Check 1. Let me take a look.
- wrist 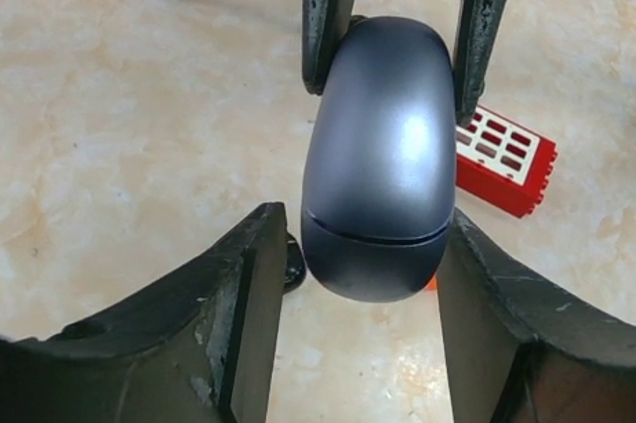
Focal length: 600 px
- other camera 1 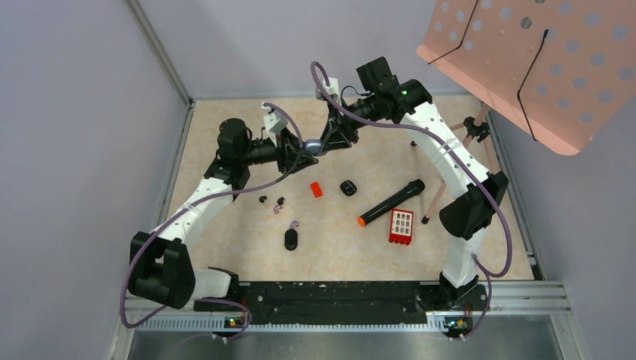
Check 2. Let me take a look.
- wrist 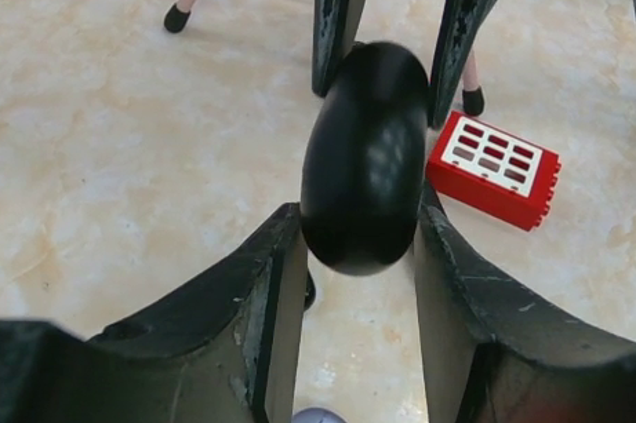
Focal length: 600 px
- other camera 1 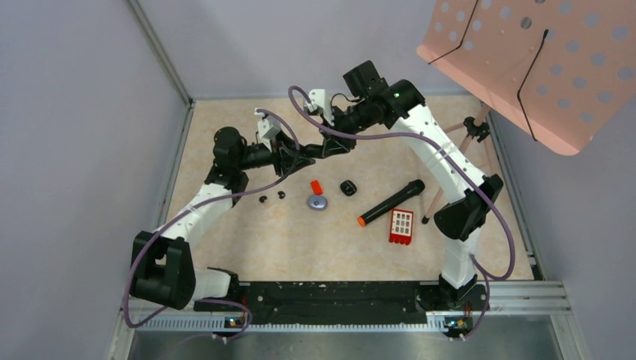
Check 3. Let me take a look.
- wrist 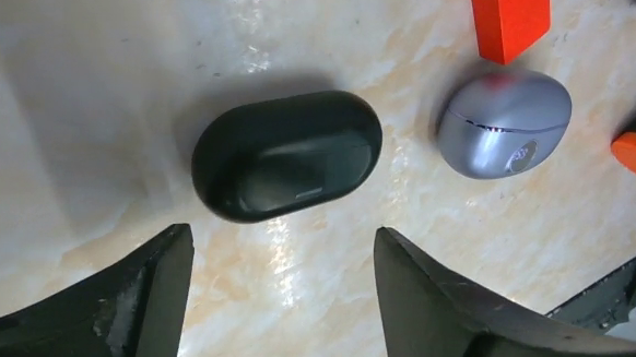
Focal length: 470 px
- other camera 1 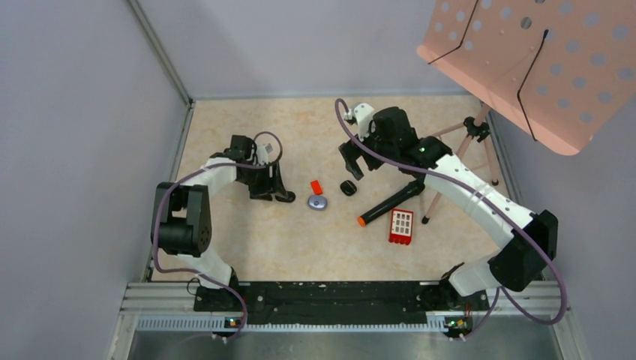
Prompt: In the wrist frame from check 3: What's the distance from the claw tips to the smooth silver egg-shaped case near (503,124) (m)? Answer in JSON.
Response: {"value_m": 0.102}

